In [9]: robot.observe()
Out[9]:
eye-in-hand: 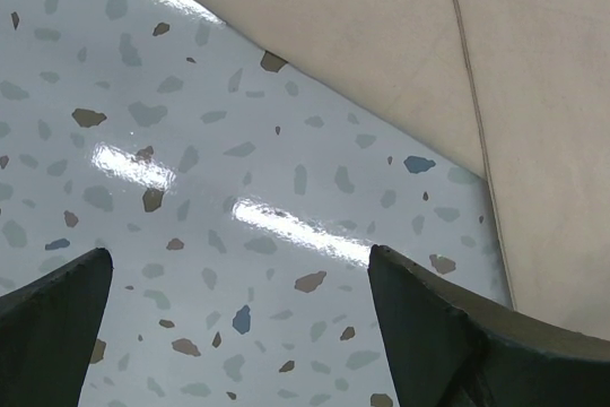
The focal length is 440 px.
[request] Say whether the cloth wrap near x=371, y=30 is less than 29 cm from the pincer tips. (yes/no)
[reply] Yes
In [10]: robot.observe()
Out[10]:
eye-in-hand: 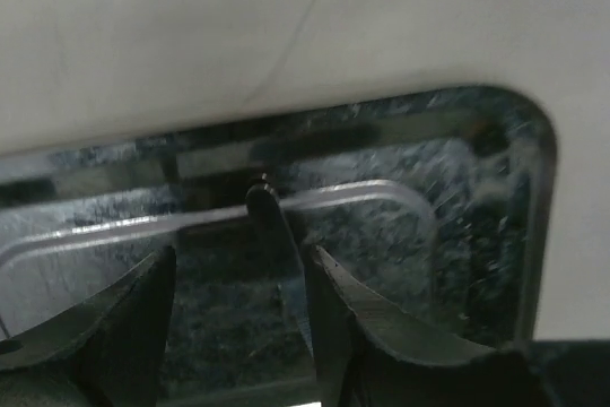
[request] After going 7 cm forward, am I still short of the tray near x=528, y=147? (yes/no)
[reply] No
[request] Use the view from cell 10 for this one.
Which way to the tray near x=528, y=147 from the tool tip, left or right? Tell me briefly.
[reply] Right, as far as I can tell.
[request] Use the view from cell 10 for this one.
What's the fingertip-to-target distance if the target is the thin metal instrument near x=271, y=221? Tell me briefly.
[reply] Distance is 1.7 cm.
